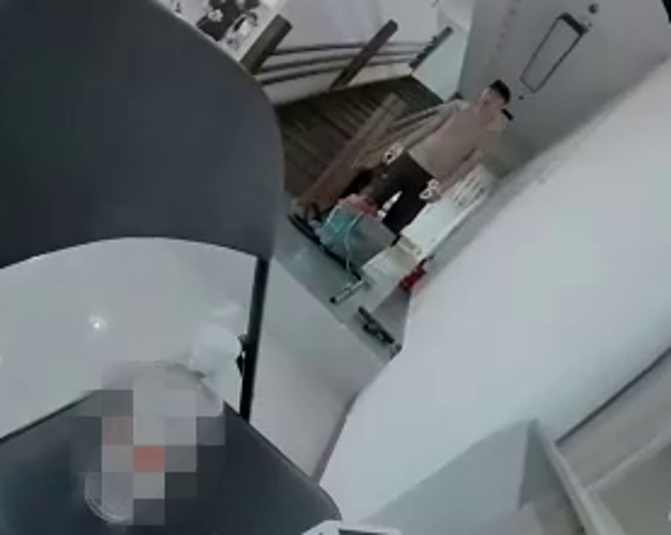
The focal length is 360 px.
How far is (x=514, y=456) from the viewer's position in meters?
0.498

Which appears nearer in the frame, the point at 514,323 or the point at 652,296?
the point at 652,296

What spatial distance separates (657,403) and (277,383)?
1.316m

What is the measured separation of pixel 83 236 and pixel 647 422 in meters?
0.641

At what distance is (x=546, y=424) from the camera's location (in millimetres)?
489

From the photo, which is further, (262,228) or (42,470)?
(262,228)

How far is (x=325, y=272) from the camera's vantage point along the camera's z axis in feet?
7.541

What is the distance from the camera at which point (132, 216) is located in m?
0.276

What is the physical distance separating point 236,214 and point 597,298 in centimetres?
61.8

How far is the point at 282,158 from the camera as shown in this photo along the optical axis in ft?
1.581

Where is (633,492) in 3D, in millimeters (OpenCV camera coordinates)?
(431, 277, 366)

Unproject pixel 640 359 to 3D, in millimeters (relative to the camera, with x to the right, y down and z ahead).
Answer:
(456, 103, 450)

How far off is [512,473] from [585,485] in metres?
0.148

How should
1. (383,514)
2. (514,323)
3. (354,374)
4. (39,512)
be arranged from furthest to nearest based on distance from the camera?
(354,374)
(514,323)
(383,514)
(39,512)

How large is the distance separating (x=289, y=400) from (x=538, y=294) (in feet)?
3.310

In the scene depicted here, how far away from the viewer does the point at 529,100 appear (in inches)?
147.96

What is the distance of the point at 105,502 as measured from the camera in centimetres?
25.2

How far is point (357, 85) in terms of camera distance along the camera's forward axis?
206.37 inches

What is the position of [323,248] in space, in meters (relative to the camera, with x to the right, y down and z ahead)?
(-0.087, -0.143, 2.730)

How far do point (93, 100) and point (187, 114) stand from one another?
0.328 ft

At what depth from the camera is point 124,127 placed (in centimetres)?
24.9

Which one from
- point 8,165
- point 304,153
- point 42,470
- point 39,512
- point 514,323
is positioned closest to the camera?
point 8,165
